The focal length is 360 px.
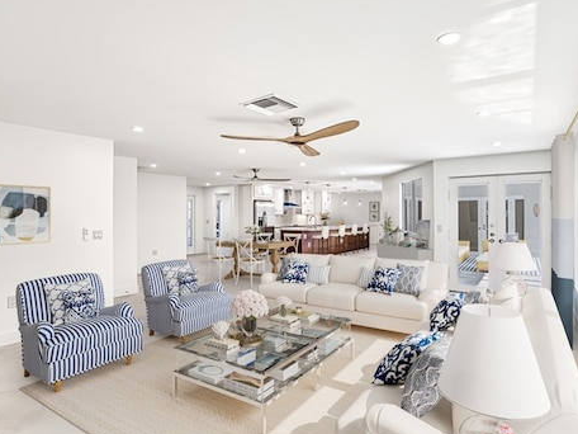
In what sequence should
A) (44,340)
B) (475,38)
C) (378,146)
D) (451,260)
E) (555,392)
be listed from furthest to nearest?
(451,260), (378,146), (44,340), (475,38), (555,392)

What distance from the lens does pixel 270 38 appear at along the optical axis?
82.2 inches

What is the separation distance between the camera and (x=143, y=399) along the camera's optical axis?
289 cm

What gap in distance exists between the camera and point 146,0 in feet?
5.70

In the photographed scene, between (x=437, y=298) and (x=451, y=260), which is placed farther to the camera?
(x=451, y=260)

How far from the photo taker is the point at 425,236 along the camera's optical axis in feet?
24.1

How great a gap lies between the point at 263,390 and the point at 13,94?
3235 mm

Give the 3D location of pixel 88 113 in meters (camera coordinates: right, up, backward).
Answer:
(-2.06, 1.07, -3.74)

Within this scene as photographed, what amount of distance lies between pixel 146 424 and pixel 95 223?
10.5 feet

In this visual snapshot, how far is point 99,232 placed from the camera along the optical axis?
196 inches

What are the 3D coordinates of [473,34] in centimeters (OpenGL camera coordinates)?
(105, 103, -200)

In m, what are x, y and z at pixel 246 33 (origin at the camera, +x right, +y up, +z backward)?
(-0.24, 1.04, -2.04)

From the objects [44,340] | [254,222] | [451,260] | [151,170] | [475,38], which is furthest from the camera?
[254,222]

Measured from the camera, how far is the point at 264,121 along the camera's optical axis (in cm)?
392

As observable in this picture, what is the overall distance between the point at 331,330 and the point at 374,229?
500 inches

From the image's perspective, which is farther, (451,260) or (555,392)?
(451,260)

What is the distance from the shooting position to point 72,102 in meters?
3.37

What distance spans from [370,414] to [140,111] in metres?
3.38

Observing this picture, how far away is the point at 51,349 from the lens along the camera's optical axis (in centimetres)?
293

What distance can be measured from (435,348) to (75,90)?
10.9 ft

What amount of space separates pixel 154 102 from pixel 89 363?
2.39 meters

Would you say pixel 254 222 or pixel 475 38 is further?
pixel 254 222

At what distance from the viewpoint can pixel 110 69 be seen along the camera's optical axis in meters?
2.60
